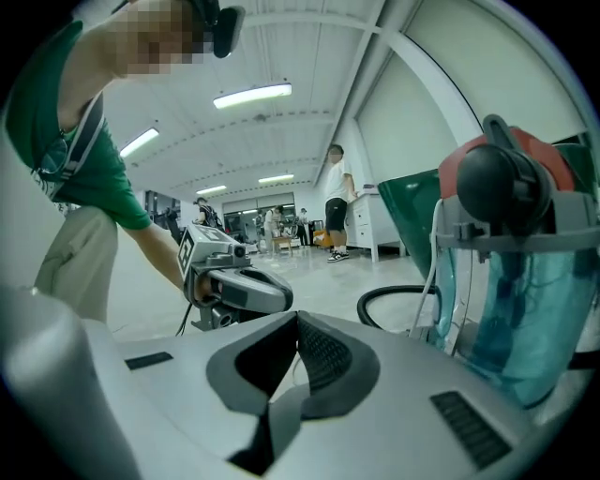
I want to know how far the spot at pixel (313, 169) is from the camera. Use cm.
453.5 cm
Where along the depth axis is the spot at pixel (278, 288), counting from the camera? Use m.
0.152 m
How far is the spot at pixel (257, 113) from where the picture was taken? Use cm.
210.8 cm
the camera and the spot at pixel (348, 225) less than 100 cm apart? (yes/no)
no
